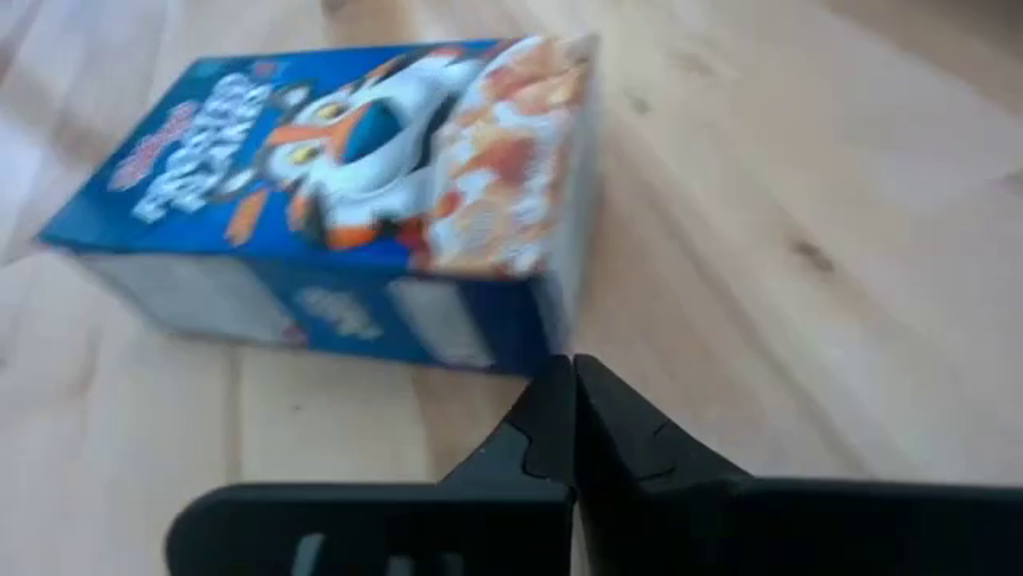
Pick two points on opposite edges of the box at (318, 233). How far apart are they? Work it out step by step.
Actual span ≈ 8.1 cm
Opposite edges: (318, 52), (318, 349)
Span in pixels = 349 − 52 = 297 px
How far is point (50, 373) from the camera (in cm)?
15.2
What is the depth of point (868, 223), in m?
0.13
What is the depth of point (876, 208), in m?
0.14
